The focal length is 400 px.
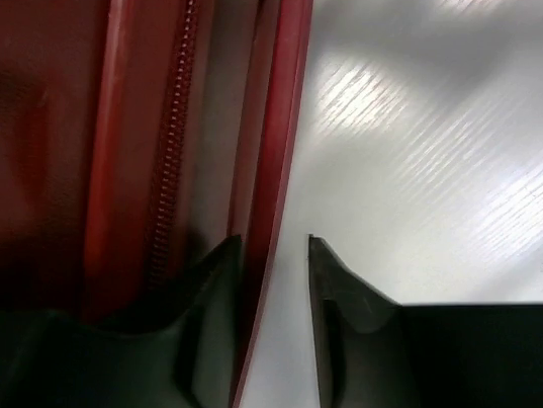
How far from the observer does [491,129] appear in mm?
188

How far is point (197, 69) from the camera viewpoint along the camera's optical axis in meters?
0.133

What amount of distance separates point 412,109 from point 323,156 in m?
0.050

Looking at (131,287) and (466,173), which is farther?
(466,173)

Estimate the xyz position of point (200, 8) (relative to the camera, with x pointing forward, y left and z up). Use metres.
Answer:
(0.131, 0.023, 0.065)

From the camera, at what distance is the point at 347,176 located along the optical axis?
0.205 meters

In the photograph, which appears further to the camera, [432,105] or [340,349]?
[432,105]

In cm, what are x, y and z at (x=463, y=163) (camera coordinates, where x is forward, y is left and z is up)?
(19.3, -9.7, 2.0)

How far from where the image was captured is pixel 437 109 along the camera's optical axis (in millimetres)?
192

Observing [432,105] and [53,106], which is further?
[432,105]

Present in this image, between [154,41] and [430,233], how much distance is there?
0.517ft

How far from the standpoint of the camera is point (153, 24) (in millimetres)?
115

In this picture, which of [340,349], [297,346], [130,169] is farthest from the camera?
[297,346]

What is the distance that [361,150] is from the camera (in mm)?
201

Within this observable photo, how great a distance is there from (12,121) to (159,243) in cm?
5.7

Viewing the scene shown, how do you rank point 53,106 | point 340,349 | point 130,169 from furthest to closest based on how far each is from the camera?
point 130,169 → point 53,106 → point 340,349

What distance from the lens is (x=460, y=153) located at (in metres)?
0.193

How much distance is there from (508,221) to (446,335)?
0.192 metres

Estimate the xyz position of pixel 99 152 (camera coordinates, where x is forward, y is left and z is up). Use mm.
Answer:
(111, 47, 14)

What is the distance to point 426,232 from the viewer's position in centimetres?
20.2

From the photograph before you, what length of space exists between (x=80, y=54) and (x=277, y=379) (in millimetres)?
196

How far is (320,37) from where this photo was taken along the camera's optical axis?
19.6 centimetres

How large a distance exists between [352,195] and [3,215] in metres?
0.153
